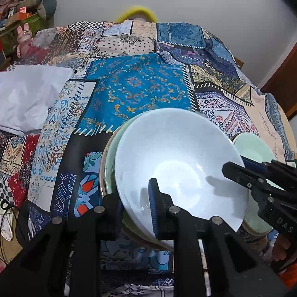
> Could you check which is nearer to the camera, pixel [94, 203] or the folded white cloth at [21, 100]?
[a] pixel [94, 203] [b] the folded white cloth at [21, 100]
a
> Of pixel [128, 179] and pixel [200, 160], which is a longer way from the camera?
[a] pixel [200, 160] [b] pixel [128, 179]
a
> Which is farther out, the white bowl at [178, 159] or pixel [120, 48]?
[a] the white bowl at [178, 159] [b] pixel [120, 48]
b
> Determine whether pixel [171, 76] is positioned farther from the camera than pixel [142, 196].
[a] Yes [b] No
a
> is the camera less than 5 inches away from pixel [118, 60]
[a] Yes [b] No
b
